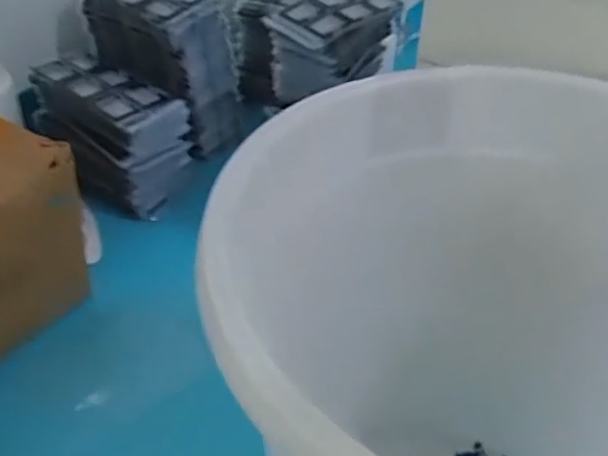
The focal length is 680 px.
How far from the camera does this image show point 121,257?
1.311 meters

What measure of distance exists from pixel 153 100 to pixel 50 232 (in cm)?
41.5

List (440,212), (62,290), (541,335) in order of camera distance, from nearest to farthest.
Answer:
1. (440,212)
2. (541,335)
3. (62,290)

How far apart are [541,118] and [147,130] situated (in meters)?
0.787

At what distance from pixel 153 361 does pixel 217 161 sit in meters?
0.567

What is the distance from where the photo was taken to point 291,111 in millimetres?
637

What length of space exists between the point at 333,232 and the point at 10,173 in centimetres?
56.7

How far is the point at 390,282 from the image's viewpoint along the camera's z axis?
0.817 meters

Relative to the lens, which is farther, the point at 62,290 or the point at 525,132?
the point at 62,290

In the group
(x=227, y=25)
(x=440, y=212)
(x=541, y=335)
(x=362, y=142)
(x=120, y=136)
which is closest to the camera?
(x=362, y=142)

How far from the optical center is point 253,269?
2.227 ft

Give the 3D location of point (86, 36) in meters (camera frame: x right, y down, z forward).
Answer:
(-0.515, -0.452, 1.584)

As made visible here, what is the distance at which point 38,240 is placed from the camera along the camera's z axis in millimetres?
1046

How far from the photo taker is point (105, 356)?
1.172 m

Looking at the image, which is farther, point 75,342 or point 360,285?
point 75,342

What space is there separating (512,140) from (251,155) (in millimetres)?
315

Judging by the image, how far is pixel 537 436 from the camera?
0.950m

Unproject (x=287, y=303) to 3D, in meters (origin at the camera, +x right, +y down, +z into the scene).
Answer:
(-0.018, 0.083, 0.740)

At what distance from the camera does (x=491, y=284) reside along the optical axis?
85.1 cm

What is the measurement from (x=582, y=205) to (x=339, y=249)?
301 millimetres

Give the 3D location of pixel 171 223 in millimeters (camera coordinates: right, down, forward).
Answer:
(-285, -9, 1451)

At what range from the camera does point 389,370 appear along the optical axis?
2.933 feet
